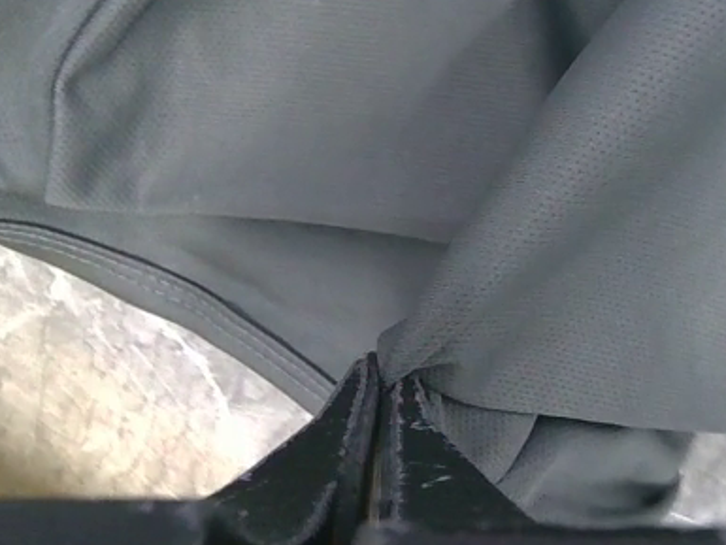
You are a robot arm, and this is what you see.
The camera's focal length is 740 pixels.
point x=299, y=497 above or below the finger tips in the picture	below
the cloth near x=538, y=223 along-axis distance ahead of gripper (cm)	1.6
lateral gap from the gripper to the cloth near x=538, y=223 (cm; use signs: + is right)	2.8
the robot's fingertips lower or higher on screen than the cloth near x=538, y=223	lower
